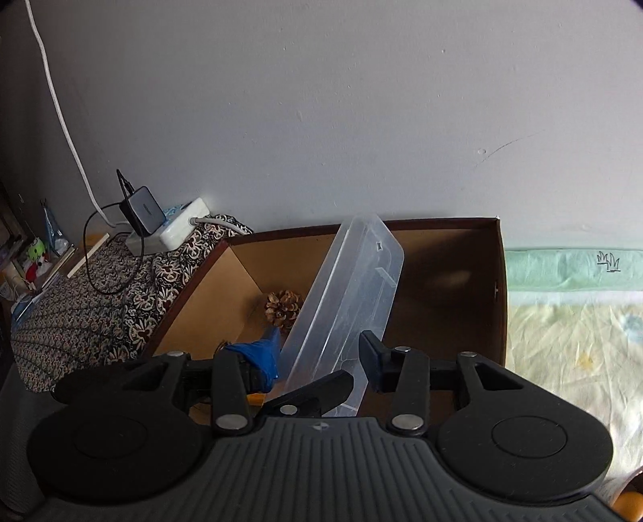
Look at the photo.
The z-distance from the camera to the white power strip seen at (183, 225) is 0.384m.
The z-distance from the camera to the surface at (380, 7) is 0.171m.
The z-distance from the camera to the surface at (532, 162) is 0.206m.
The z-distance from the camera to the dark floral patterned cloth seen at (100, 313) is 0.345m.
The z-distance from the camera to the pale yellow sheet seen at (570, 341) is 0.209m.
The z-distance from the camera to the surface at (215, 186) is 0.392m.
